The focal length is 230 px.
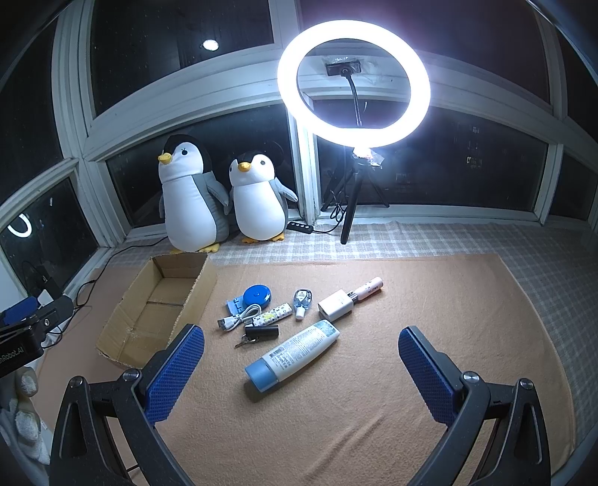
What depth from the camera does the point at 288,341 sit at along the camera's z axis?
0.314m

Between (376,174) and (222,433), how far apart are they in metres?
0.635

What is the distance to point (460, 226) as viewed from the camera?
533mm

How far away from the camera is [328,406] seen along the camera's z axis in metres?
0.253

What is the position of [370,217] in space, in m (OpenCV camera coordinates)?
(0.191, -0.114, 0.597)

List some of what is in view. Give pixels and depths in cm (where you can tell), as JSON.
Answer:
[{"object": "black key fob", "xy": [262, 332], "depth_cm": 34.0}, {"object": "coiled white cable", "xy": [239, 317]}, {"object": "small white-and-blue dispenser", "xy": [301, 299], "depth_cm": 38.1}, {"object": "orange mat", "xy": [430, 299], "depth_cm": 36.4}, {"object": "pink-tipped tube", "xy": [368, 289], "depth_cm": 38.0}, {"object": "white charger block", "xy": [335, 305], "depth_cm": 35.5}]

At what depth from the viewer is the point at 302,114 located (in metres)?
0.370

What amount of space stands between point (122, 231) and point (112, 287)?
29.6cm

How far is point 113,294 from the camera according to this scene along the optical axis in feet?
1.495

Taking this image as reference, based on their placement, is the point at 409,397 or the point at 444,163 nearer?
the point at 409,397

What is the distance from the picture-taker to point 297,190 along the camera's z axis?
569 millimetres

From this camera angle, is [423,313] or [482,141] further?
[482,141]

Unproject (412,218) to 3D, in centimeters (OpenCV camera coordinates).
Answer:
(31.2, -11.4, 58.3)

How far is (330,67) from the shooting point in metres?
0.326

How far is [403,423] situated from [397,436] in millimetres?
19

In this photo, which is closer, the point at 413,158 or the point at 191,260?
the point at 191,260

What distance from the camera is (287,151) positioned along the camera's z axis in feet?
1.744

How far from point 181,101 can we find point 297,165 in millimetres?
331
